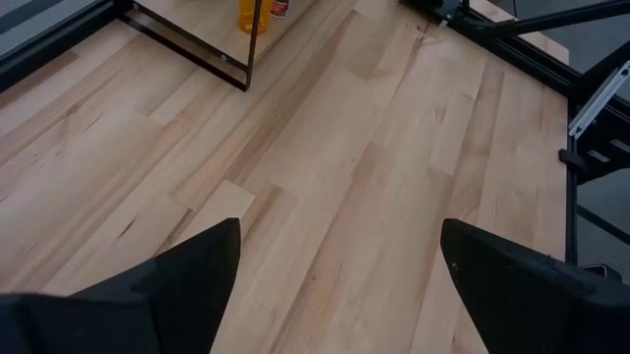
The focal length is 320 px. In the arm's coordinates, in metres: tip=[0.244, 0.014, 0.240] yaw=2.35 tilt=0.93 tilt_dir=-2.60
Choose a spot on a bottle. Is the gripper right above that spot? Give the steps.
Bottle: at (243, 16)
Spot straight below the gripper: (253, 324)
Offset right in the picture ≈ -0.059 m
Offset up in the picture ≈ 0.356 m
Picture right, in the arm's axes = (cos(yaw), sin(yaw)) = (cos(2.35), sin(2.35)) = (-0.703, 0.711)
Picture up, in the arm's axes = (-sin(yaw), cos(yaw)) = (-0.711, -0.703)
Move = offset right × picture right + offset up × picture up = -0.059 × (-0.703, 0.711) + 0.356 × (-0.711, -0.703) = (-0.212, -0.292) m
New position = tip + move = (0.244, 0.014) + (-0.212, -0.292) = (0.032, -0.278) m
Length of the move = √((-0.212)² + (-0.292)²) = 0.361 m
Lined up (within 0.02 m)? 0.361 ≥ 0.02, so no
